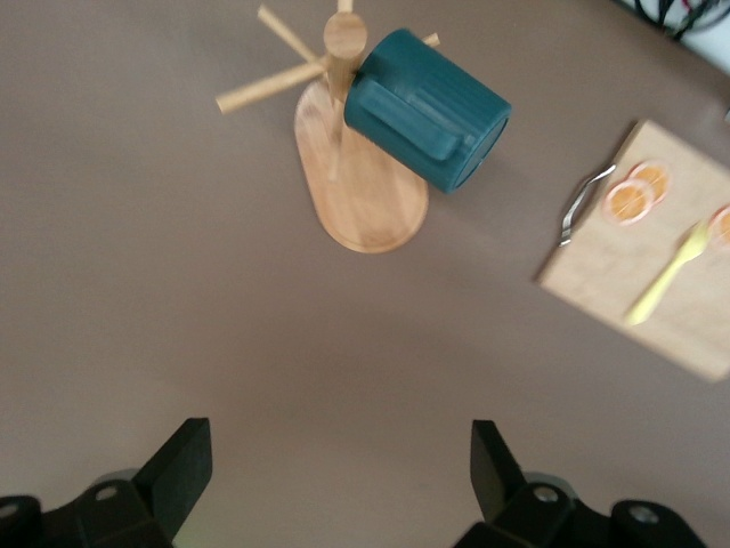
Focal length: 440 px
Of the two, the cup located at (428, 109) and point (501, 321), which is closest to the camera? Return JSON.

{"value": "cup located at (428, 109)"}

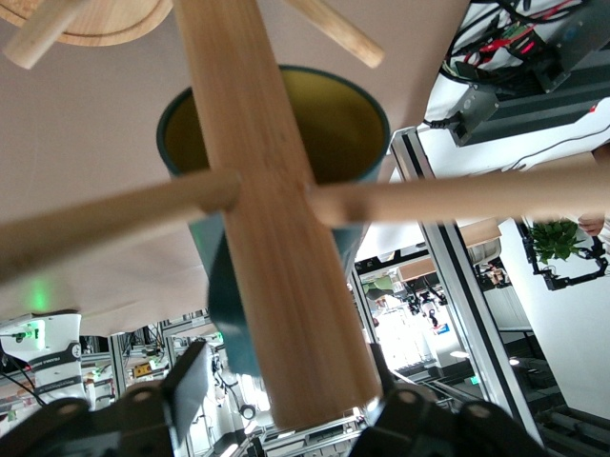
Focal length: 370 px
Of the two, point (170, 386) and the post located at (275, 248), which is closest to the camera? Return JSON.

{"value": "post located at (275, 248)"}

